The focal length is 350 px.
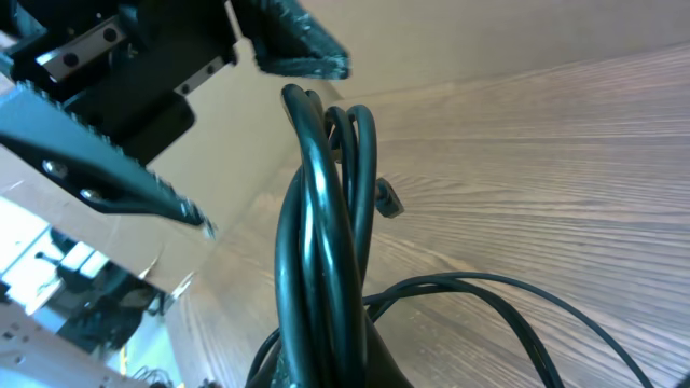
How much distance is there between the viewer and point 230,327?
0.697m

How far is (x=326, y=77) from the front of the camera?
7.19 inches

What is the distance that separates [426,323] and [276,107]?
2.665 feet

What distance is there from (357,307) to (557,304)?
1.186ft

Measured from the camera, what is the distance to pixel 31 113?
0.120m

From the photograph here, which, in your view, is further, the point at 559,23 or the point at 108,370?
the point at 559,23

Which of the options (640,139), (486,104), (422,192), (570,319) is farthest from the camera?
(486,104)

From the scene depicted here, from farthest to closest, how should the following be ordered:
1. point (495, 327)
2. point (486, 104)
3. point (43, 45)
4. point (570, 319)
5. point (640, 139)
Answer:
point (486, 104), point (640, 139), point (495, 327), point (570, 319), point (43, 45)

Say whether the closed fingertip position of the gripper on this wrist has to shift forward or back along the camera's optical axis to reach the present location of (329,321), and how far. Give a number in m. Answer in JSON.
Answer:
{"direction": "back", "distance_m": 0.026}

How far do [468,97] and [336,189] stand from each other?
2.197 ft

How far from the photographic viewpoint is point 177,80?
0.620ft

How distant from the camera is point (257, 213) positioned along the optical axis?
95.5 centimetres

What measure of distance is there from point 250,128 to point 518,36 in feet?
2.364

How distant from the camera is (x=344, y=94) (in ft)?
3.525

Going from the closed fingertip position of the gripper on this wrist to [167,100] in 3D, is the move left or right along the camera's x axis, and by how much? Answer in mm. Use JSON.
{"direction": "left", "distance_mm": 94}

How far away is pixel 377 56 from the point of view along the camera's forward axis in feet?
2.695

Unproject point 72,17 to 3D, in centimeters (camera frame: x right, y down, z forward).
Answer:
(-11.6, -7.5, 14.9)

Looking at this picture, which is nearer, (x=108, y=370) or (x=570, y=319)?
(x=570, y=319)

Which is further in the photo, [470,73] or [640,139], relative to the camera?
[470,73]

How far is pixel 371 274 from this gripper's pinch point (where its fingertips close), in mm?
455

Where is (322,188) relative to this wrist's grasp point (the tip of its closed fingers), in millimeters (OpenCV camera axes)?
(-4, -36, -24)

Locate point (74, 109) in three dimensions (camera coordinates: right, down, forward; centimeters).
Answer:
(-12.3, -3.8, 16.0)

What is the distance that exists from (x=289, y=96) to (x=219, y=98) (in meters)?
0.965

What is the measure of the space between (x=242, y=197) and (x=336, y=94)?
1.442 ft

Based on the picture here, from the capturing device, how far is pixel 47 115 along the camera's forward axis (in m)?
0.121

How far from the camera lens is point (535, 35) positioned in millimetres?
546

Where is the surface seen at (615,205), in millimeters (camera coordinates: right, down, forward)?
(293, 14, 373)
